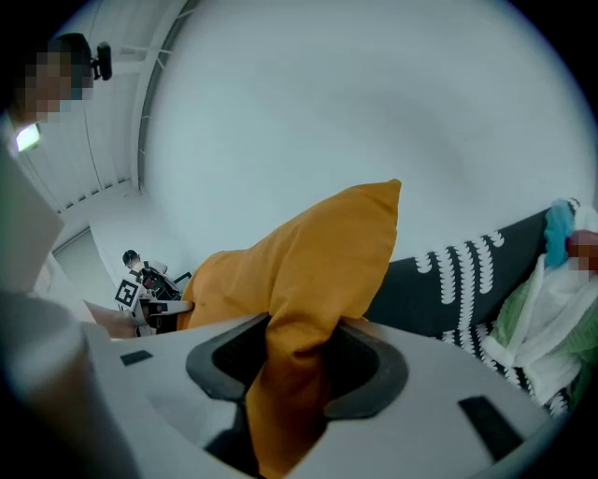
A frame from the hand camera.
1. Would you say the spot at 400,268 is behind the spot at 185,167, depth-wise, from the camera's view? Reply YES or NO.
NO
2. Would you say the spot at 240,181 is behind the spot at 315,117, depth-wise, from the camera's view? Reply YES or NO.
YES
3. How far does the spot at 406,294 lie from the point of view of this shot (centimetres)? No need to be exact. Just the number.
38
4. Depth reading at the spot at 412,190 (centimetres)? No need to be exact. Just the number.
33
